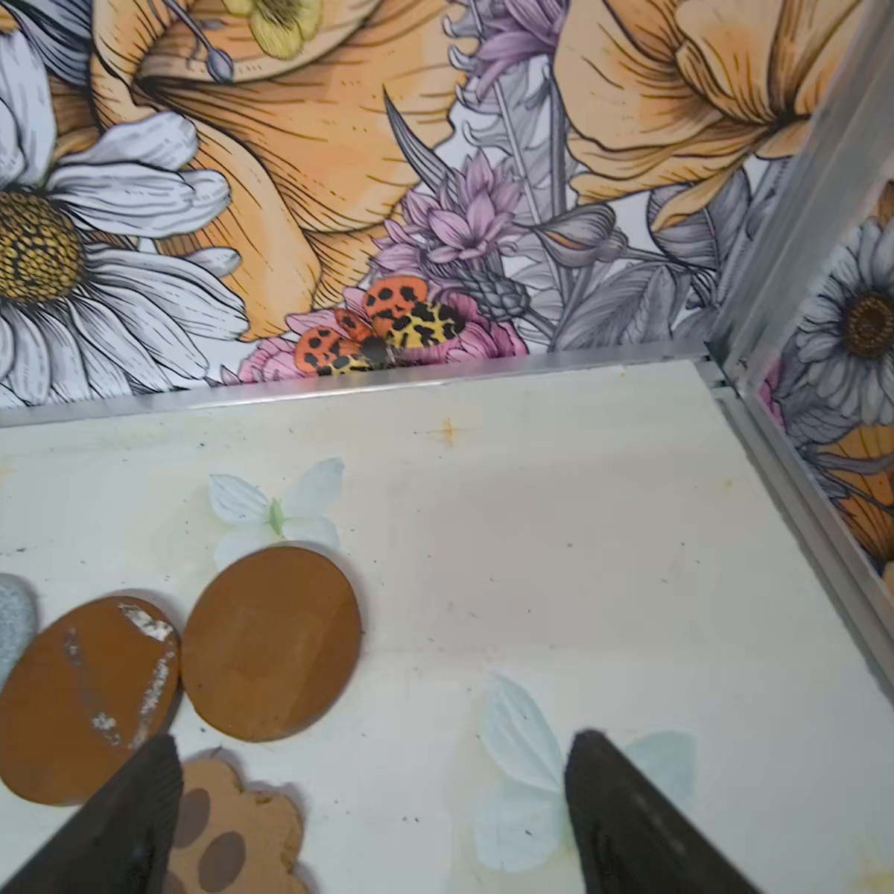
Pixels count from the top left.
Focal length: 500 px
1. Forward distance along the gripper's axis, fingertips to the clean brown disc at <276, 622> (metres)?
roughly 0.174 m
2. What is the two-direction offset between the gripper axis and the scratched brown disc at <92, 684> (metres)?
left 0.164 m / down 0.151 m
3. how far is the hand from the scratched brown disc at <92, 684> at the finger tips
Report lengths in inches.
roughly 10.6 in
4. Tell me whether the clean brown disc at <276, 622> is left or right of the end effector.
left
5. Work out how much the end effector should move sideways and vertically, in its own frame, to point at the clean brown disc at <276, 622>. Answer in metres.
left 0.057 m / down 0.127 m
